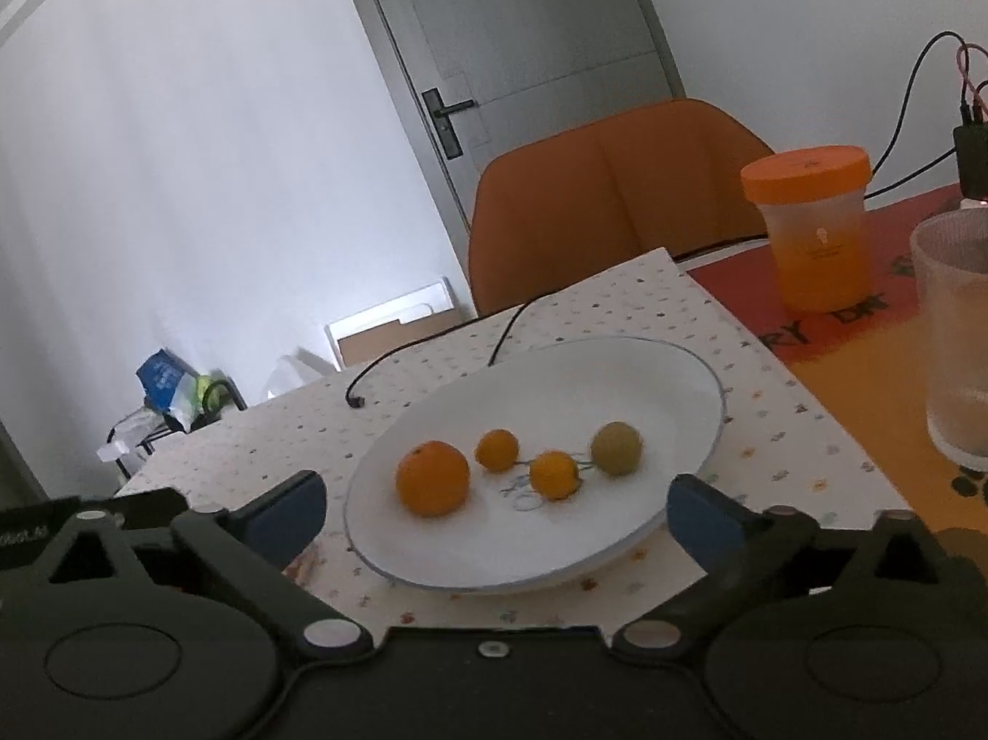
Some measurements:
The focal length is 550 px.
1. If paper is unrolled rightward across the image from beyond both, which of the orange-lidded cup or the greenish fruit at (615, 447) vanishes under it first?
the greenish fruit
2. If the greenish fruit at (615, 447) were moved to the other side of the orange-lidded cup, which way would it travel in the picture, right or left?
right
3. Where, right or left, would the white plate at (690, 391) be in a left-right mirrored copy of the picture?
left
